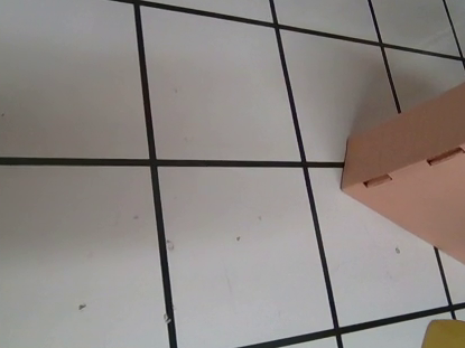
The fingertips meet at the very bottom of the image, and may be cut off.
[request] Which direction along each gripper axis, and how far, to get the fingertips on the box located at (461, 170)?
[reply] 5.3 in right, 1.0 in down, 5.4 in forward
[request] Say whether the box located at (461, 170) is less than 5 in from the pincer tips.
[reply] No
